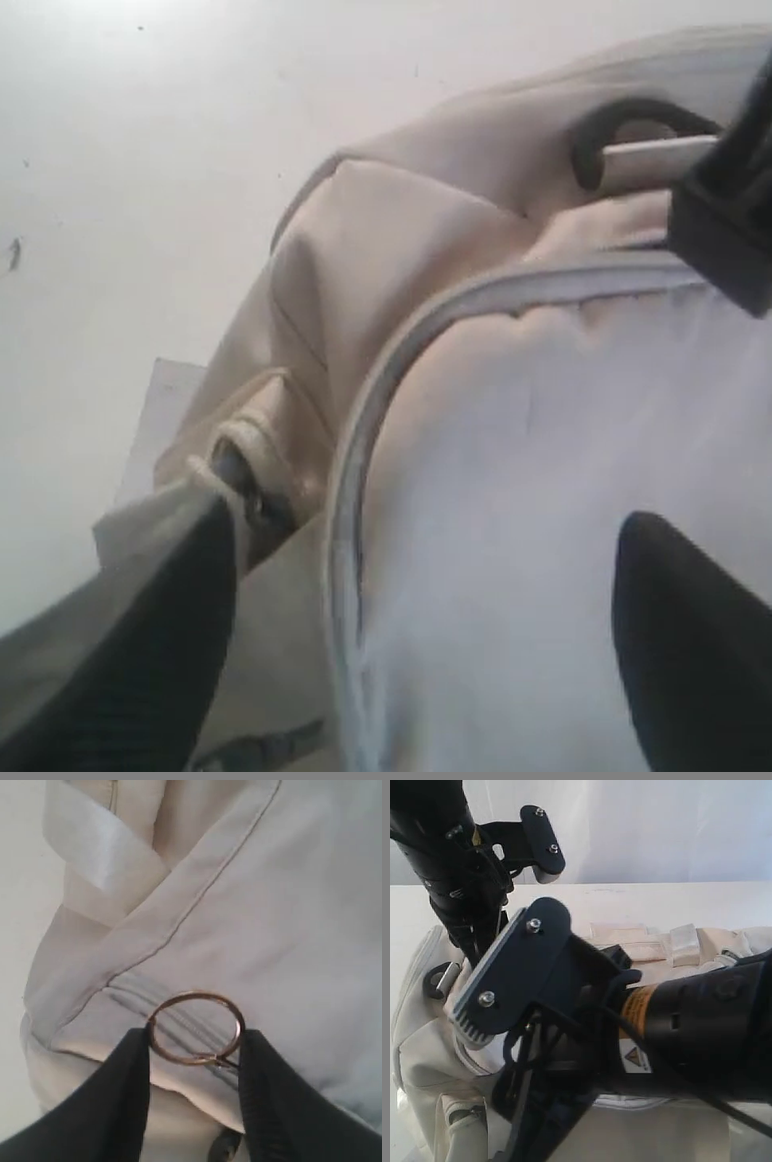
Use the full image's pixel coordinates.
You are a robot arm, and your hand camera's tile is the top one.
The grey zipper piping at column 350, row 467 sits 4 cm from the gripper's fingertips.
